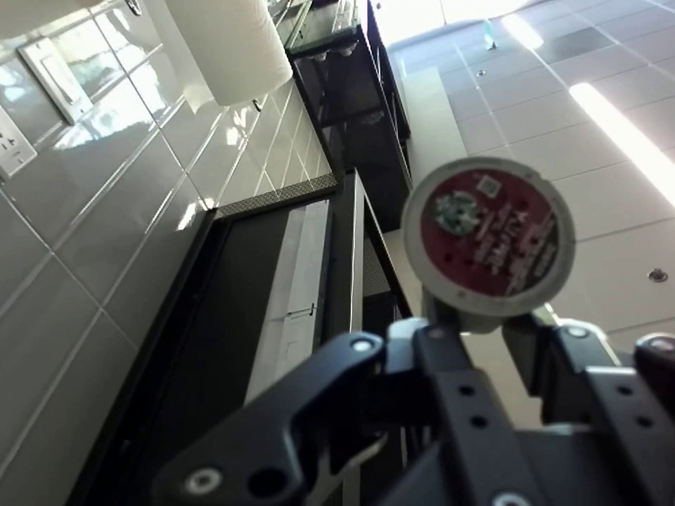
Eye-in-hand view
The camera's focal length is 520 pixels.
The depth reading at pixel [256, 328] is 739 millimetres.
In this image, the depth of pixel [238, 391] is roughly 652 millimetres.
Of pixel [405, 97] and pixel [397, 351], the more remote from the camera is pixel [405, 97].
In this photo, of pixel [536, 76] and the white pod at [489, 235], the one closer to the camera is the white pod at [489, 235].
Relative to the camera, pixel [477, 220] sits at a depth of 135 millimetres.
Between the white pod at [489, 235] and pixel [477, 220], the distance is 5 millimetres.
